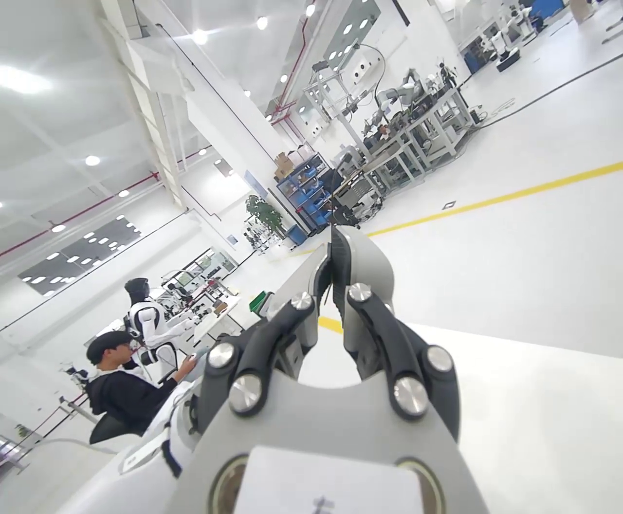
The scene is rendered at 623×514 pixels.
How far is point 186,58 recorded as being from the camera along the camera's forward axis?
173.83 inches

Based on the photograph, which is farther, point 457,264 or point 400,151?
point 400,151

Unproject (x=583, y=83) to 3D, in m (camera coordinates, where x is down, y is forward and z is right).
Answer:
(-1.726, 2.372, 2.798)

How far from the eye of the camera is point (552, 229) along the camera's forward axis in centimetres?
128.2

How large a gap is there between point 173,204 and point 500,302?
334.50 inches

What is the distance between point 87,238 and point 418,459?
862.0 centimetres

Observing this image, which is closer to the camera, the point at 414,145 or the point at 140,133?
the point at 414,145

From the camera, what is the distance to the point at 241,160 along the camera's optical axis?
4832mm

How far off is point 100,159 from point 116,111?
4.650 ft

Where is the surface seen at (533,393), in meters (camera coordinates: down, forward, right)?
(0.213, 0.301, 0.282)

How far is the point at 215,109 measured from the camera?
460.0 centimetres

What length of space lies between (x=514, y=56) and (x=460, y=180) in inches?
182.83

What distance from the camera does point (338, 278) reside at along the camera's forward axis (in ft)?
0.35

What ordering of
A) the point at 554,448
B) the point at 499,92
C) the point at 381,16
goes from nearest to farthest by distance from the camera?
the point at 554,448
the point at 499,92
the point at 381,16

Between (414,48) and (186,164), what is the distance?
23.963 ft

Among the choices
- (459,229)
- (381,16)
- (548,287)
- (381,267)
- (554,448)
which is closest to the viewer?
(381,267)

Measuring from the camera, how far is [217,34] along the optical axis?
180.33 inches

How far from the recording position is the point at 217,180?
7.28m

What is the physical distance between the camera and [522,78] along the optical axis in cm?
404.1

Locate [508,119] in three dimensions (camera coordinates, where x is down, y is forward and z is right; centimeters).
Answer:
(-173.5, 310.5, 254.7)

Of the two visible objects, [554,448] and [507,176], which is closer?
[554,448]

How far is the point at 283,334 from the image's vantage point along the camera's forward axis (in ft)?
0.24

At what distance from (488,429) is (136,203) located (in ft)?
29.09
